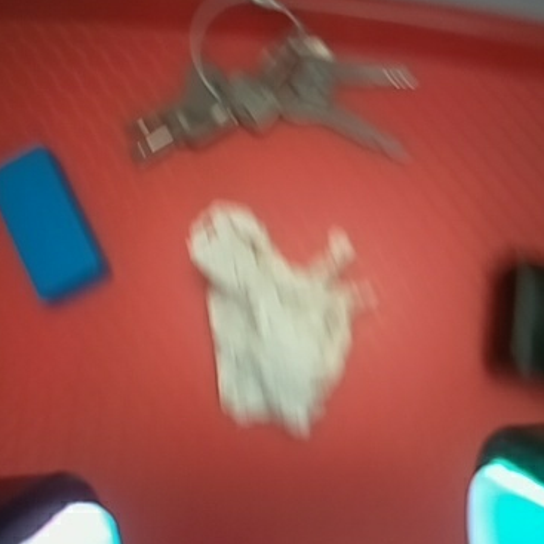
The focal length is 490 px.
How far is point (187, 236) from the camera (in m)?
0.202
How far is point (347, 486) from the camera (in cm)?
19.6
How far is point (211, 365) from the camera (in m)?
0.197
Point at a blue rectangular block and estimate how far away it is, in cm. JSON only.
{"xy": [46, 223], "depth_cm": 18.9}
